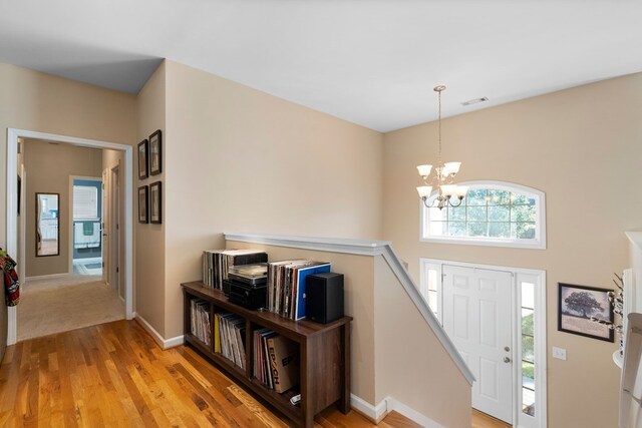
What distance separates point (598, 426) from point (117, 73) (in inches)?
252

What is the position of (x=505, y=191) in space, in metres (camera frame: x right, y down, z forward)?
(2.64, -0.32, 4.24)

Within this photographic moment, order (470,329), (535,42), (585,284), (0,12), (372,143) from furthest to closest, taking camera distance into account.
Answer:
1. (372,143)
2. (470,329)
3. (585,284)
4. (535,42)
5. (0,12)

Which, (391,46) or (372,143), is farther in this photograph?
(372,143)

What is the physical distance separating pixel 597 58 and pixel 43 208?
8.82 metres

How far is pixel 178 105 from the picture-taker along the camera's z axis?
2.86 meters

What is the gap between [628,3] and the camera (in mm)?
2137

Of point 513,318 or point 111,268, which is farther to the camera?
point 111,268

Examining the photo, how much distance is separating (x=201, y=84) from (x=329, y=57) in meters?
1.34

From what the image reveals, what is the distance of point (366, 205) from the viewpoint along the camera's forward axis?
523 cm

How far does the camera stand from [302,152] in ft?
13.7

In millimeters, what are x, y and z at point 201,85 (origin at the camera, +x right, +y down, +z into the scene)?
(-1231, -1318, 3039)

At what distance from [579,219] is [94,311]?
19.8 feet

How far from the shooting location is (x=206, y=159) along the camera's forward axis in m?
3.05

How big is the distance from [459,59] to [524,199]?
224cm

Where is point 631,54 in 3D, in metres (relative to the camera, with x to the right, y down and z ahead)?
(2.95, -1.51, 2.81)

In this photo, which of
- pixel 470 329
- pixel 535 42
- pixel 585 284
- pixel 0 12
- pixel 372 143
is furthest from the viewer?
pixel 372 143

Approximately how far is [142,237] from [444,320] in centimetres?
441

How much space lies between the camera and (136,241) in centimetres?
347

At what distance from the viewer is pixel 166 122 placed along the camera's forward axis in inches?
110

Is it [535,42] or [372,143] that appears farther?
[372,143]

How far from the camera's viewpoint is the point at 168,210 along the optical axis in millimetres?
2775

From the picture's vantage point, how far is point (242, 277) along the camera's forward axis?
2.04 m
